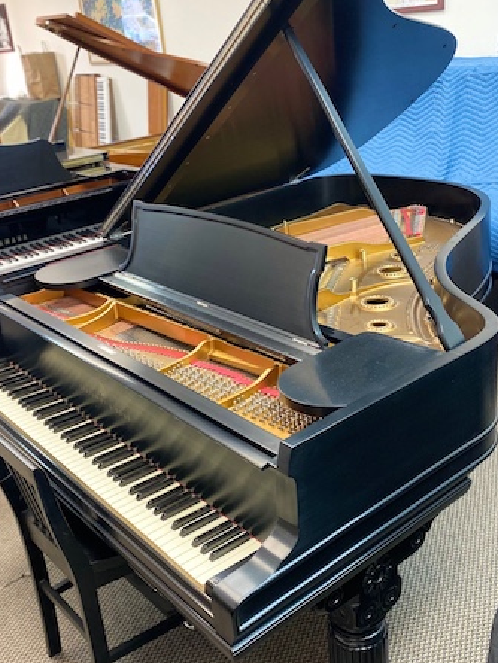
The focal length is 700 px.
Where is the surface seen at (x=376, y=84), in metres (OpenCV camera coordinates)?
(0.40, -0.77, 2.19)

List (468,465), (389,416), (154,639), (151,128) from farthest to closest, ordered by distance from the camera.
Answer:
(151,128) → (154,639) → (468,465) → (389,416)

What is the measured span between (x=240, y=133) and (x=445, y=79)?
158 centimetres

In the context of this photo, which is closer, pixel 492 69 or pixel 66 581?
pixel 66 581

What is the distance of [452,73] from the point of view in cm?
328

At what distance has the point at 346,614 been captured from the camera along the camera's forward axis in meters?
1.47

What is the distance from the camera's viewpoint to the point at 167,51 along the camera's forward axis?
574 centimetres

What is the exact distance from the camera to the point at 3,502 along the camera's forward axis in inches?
106

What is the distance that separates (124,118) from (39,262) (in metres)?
3.95

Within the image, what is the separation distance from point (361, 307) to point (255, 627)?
40.9 inches

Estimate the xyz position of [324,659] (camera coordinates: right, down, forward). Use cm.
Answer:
(20, 89, 193)

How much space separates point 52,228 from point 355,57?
185 cm

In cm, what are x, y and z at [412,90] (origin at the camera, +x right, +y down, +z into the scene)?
(53, -79, 230)

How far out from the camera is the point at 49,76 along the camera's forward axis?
23.9 feet

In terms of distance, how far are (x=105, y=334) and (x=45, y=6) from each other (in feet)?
20.8

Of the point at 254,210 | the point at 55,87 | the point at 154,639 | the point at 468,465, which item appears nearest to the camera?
the point at 468,465

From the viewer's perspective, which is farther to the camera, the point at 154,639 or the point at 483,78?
the point at 483,78

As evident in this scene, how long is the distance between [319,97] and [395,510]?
959mm

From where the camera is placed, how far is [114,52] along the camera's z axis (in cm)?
253

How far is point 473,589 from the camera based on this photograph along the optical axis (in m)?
2.10

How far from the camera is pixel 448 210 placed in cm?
278

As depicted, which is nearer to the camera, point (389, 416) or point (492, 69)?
point (389, 416)

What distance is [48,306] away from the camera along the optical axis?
2.14 m
